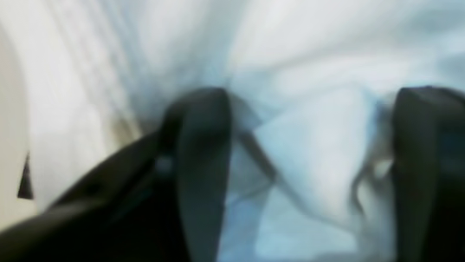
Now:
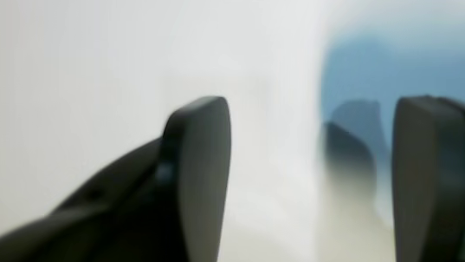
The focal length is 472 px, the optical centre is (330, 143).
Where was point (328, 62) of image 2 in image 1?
out of view
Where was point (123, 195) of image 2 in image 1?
on the gripper
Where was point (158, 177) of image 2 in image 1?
on the gripper
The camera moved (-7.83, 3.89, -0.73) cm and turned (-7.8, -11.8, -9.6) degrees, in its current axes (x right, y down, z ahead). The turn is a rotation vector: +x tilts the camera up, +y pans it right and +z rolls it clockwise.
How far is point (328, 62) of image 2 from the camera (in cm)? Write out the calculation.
Match in image 1: out of view, so can't triangulate
Depth by eye ≈ 15.8 cm
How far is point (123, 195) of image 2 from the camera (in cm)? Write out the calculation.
Match in image 1: it moves with the camera, so can't triangulate
Depth by eye ≈ 8.0 cm
